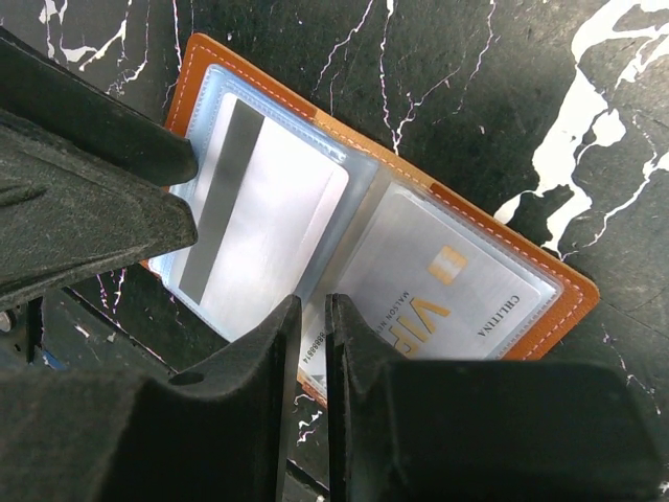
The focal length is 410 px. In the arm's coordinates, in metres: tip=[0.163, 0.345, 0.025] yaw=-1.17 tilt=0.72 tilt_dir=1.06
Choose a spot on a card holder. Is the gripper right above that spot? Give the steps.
Card holder: at (307, 209)
Going straight down, the gripper lands at: (314, 300)
Gap right in the image ≈ 0.000 m
Gap up in the image ≈ 0.034 m
Image right, in the arm's axes = (cos(yaw), sin(yaw)) = (cos(-1.17), sin(-1.17)) = (0.390, -0.921)
Image up, in the arm's axes = (-sin(yaw), cos(yaw)) = (0.921, 0.390)
Move = gap right × image right + gap up × image up = 0.000 × (0.390, -0.921) + 0.034 × (0.921, 0.390) = (0.031, 0.013) m
Goal = tip + move = (0.163, 0.345) + (0.031, 0.013) = (0.194, 0.358) m
Length of the move = √(0.031² + 0.013²) = 0.034 m
Lined up (within 0.02 m)? 0.034 ≥ 0.02, so no
